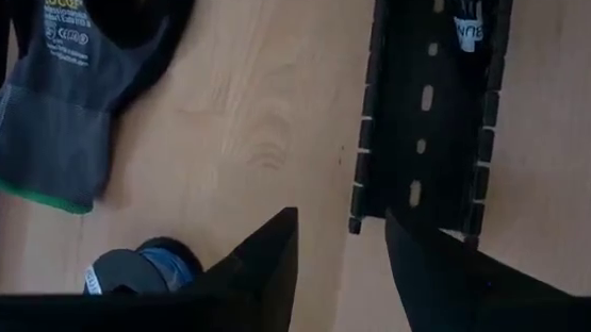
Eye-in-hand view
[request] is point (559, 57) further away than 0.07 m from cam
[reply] yep
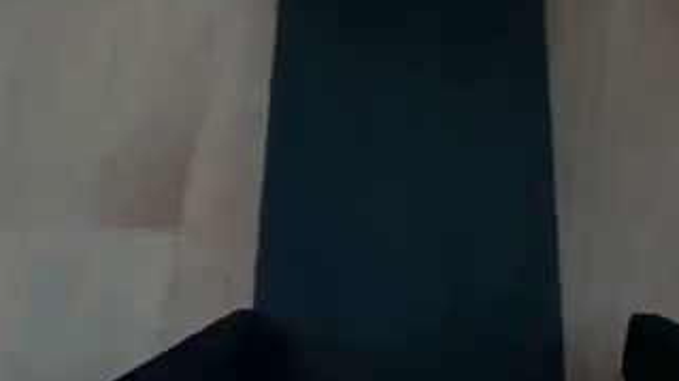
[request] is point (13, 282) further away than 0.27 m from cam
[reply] nope
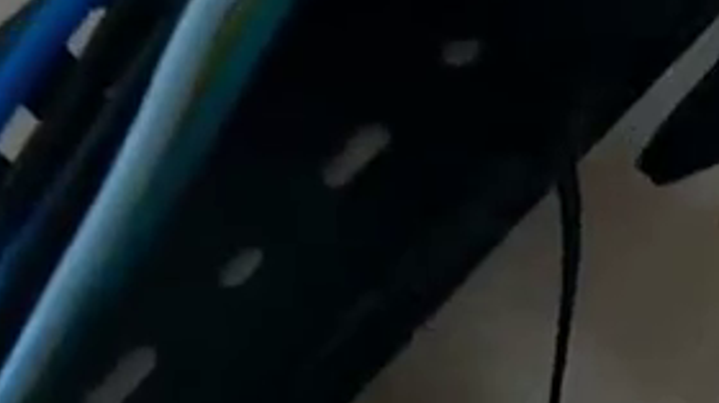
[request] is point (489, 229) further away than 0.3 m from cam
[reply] nope
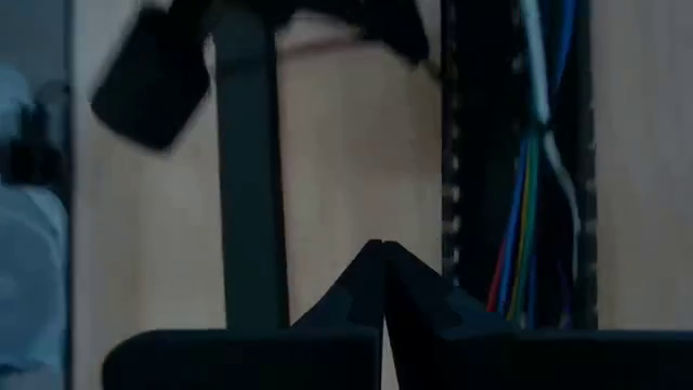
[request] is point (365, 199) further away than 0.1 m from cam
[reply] yep
